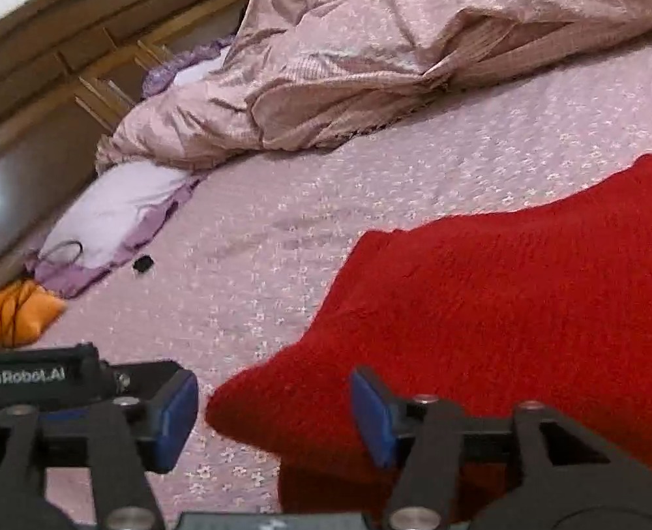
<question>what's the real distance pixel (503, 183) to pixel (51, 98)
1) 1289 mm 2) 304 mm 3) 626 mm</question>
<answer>1</answer>
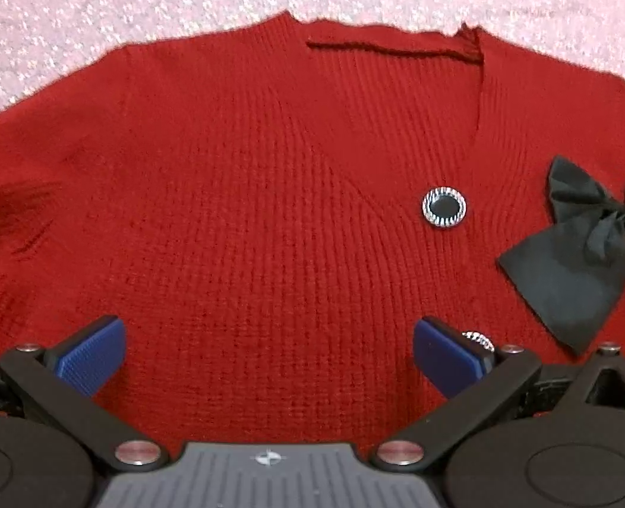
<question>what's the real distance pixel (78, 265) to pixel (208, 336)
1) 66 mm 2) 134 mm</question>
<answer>1</answer>
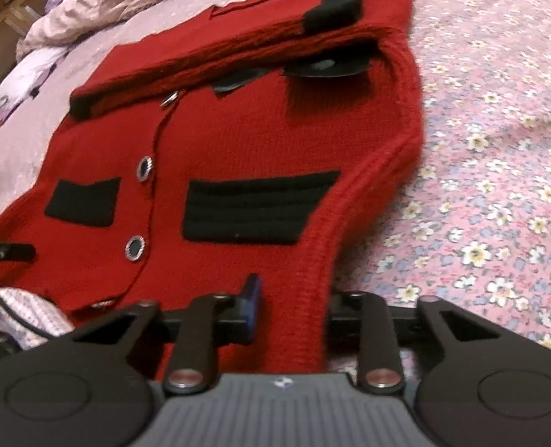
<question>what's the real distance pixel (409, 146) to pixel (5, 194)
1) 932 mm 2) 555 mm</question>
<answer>2</answer>
